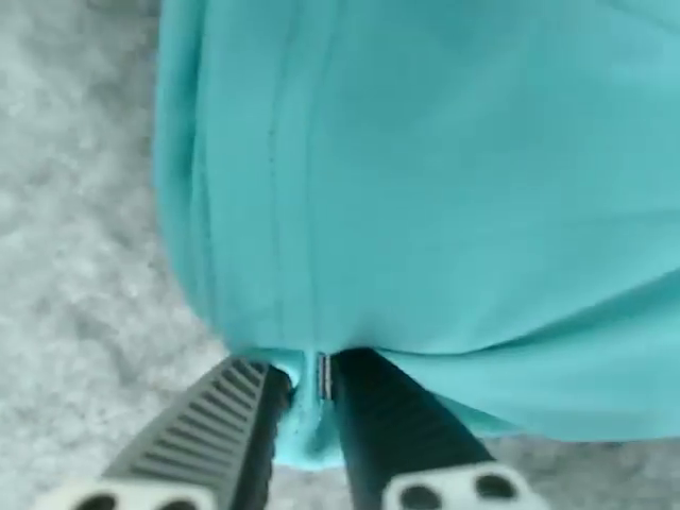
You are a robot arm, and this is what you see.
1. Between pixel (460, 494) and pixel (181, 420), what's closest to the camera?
Pixel (460, 494)
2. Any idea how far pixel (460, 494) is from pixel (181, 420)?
5.2 cm
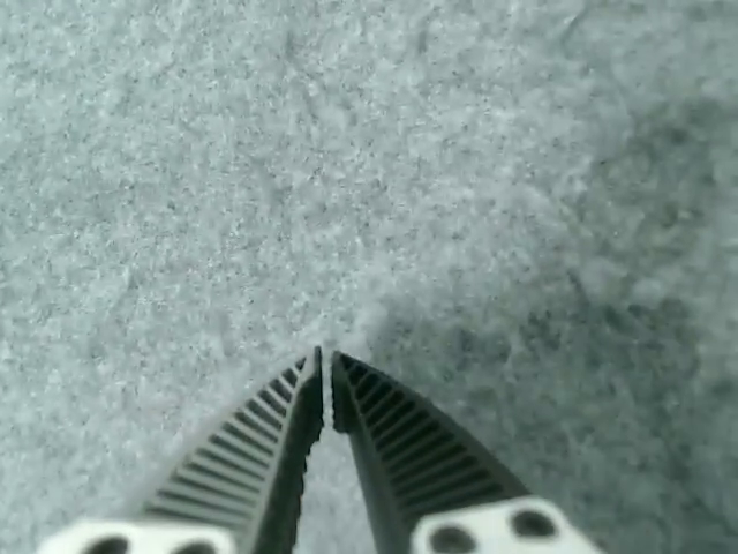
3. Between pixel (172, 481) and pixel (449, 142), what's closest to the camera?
Pixel (172, 481)
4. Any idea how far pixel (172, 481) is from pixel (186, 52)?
17.3 cm
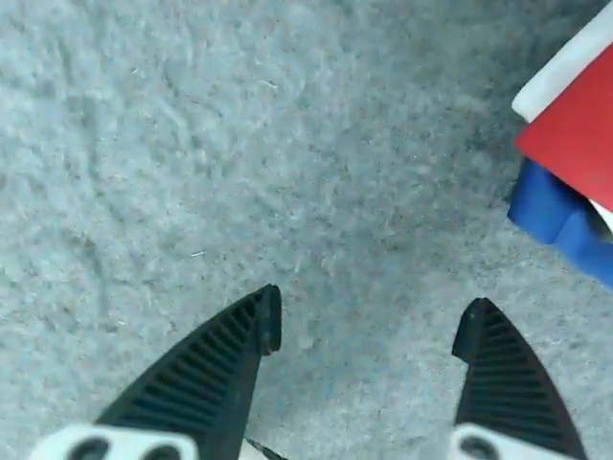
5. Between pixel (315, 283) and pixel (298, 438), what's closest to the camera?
Pixel (315, 283)
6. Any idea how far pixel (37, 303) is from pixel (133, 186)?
9.7 cm
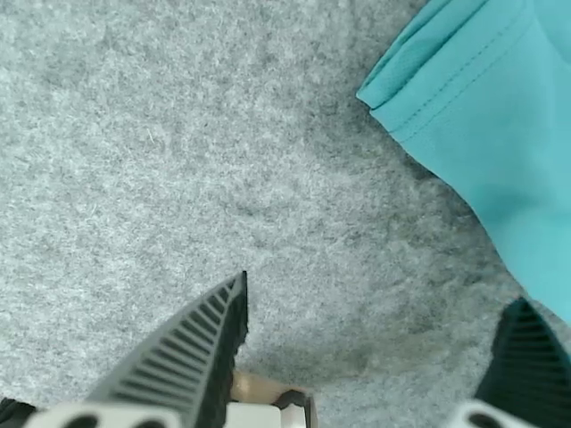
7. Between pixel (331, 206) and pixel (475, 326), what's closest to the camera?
Pixel (331, 206)
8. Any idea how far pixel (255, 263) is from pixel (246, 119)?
6.6 cm
